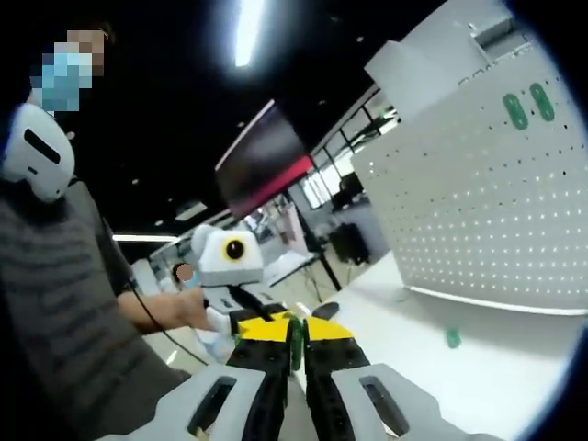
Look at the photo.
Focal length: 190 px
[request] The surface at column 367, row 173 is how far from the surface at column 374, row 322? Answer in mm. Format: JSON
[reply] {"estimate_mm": 352}
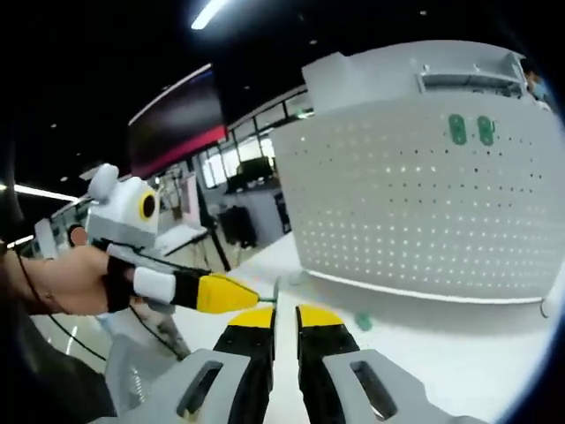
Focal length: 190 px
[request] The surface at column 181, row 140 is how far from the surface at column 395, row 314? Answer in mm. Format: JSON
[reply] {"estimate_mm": 859}
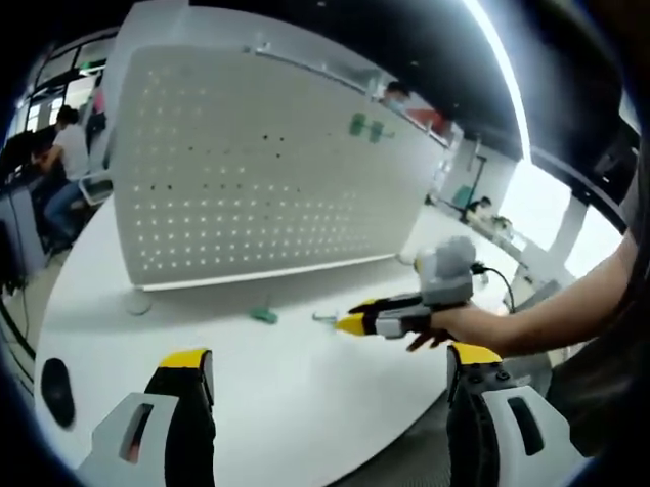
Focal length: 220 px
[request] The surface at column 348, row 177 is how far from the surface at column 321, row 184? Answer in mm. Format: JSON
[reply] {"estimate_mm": 59}
